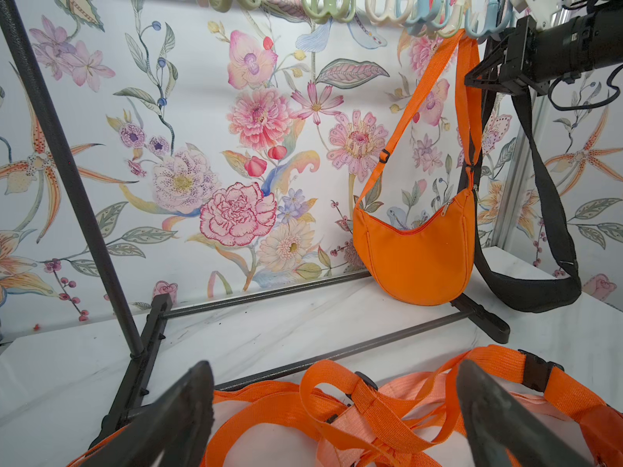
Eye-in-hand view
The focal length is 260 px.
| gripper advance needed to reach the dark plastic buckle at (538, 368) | 6.6 in |
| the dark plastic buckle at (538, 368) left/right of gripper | Right |
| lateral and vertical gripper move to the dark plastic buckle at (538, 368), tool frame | Right 10.5 in, down 8.8 in |
